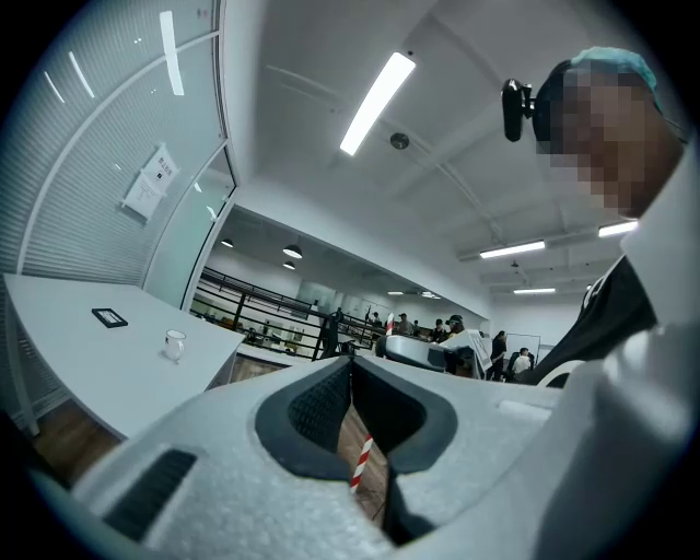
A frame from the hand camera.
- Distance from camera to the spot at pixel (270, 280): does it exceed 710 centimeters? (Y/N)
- N
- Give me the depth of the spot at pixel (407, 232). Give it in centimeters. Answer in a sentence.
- Measured from the camera, the spot at pixel (407, 232) is 349.3 centimeters away.
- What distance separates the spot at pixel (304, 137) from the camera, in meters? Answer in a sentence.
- In camera coordinates, the spot at pixel (304, 137) has a depth of 2.217 meters.
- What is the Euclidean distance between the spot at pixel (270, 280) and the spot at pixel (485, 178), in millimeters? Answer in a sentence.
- In the real scene, the spot at pixel (270, 280) and the spot at pixel (485, 178) are separated by 5857 millimeters, point to point.
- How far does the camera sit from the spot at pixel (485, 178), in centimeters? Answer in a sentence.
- The camera sees the spot at pixel (485, 178) at a depth of 202.2 centimeters.
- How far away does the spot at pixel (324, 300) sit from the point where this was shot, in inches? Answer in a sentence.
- The camera is separated from the spot at pixel (324, 300) by 195.2 inches.
